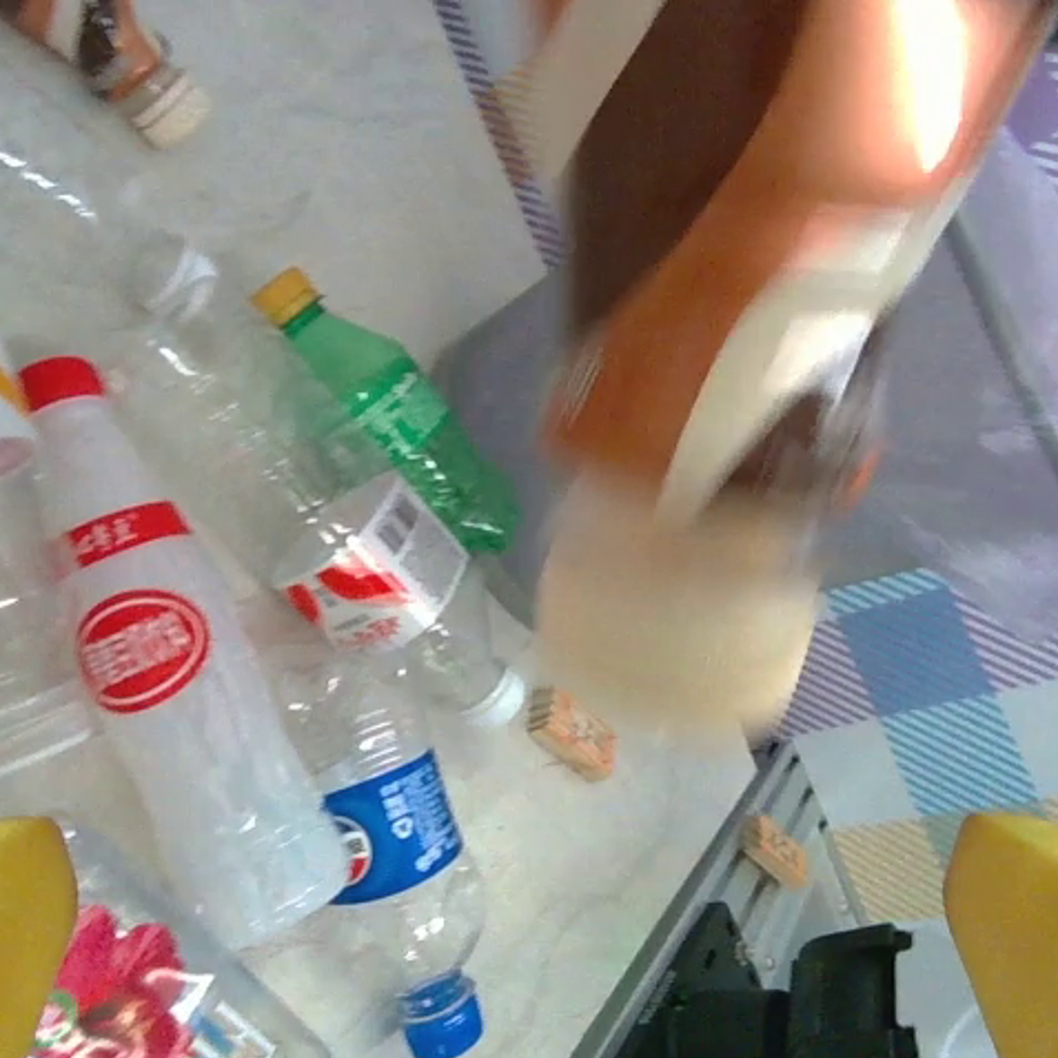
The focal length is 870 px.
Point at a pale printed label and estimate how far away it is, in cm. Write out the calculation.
Location: (384, 588)
Endpoints: (325, 635), (444, 525)
Size in pixels = sqrt((444 - 325)**2 + (635 - 525)**2) = 162 px
True size ~ 6.7 cm
Distance = focal length * true size / size in pixels = 870 * 6.7 / 162 = 36.0 cm
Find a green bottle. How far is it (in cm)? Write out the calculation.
Location: (364, 367)
Endpoints: (282, 273), (510, 536)
Size in pixels = sqrt((510 - 282)**2 + (536 - 273)**2) = 348 px
True size ~ 15.6 cm
Distance = focal length * true size / size in pixels = 870 * 15.6 / 348 = 39.0 cm
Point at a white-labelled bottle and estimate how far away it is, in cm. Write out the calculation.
Location: (251, 848)
Endpoints: (33, 362), (285, 928)
Size in pixels = sqrt((285 - 33)**2 + (928 - 362)**2) = 620 px
True size ~ 20.4 cm
Distance = focal length * true size / size in pixels = 870 * 20.4 / 620 = 28.6 cm
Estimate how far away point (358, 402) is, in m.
0.378
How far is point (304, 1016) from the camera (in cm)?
31.7
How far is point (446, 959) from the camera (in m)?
0.320
